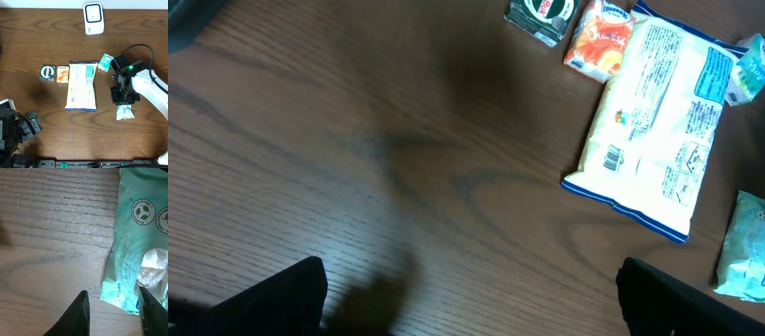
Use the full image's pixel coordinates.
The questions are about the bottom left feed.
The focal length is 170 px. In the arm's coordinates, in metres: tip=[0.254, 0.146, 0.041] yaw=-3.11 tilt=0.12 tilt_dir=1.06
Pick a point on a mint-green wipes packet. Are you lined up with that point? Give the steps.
Mint-green wipes packet: at (162, 231)
Where the gripper would land: (111, 264)
Error right in the image ≈ 0.030 m
Error up in the image ≈ 0.033 m
Image right, in the arm's axes = (cos(yaw), sin(yaw)) = (cos(-3.11), sin(-3.11)) = (-1.000, -0.032)
Image up, in the arm's axes = (-sin(yaw), cos(yaw)) = (0.032, -1.000)
Move = error right × image right + error up × image up = 0.030 × (-1.000, -0.032) + 0.033 × (0.032, -1.000) = (-0.029, -0.034) m
Goal = tip + move = (0.254, 0.146) + (-0.029, -0.034) = (0.225, 0.112) m
Length of the move = √((-0.029)² + (-0.034)²) = 0.045 m
Lined up (within 0.02 m)? 0.045 ≥ 0.02, so no
